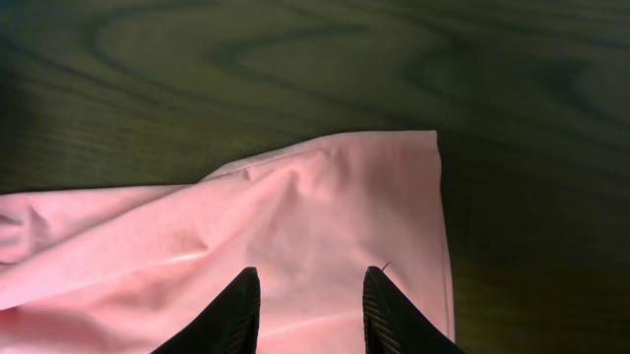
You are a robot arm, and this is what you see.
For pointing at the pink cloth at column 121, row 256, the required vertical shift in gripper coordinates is down.
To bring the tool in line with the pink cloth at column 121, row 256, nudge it left.
